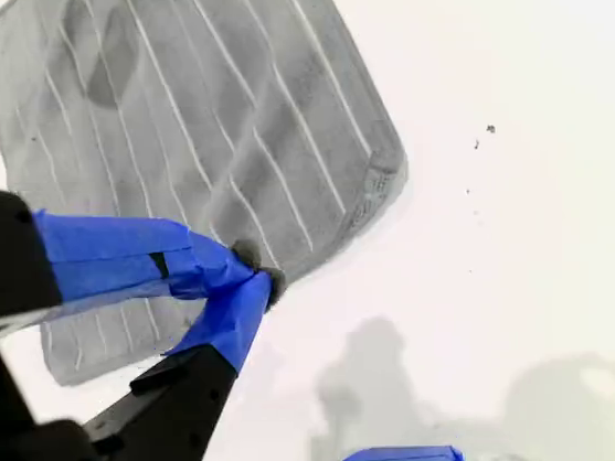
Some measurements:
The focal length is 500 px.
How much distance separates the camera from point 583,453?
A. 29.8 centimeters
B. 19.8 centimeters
B. 19.8 centimeters

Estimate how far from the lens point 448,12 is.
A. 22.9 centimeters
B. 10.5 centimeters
A. 22.9 centimeters

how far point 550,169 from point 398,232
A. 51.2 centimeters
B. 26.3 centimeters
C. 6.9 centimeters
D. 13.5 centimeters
C. 6.9 centimeters

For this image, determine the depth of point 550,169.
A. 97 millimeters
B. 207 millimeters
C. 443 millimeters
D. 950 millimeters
B. 207 millimeters

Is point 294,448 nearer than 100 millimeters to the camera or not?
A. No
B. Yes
A. No

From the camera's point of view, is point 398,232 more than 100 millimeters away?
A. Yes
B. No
A. Yes

